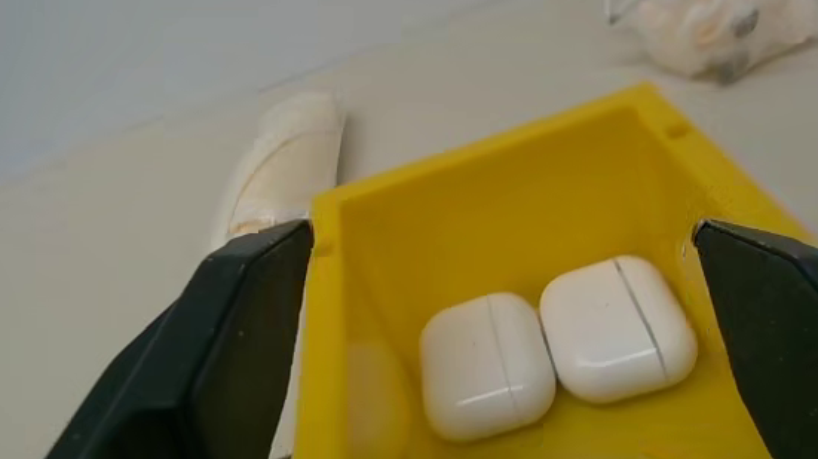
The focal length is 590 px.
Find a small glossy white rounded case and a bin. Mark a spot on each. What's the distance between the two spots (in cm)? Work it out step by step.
Small glossy white rounded case: pixel (489, 383), depth ~ 17.8 cm
Bin: pixel (615, 176), depth ~ 18.8 cm
Offset across the image ~ 7.6 cm
Depth offset = 18.8 - 17.8 = 1.0 cm
Total distance = sqrt(offset across the image**2 + depth offset**2) = sqrt(7.6**2 + 1.0**2) = 7.7 cm
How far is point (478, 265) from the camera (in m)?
0.197
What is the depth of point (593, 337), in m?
0.178
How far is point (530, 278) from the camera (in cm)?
20.2
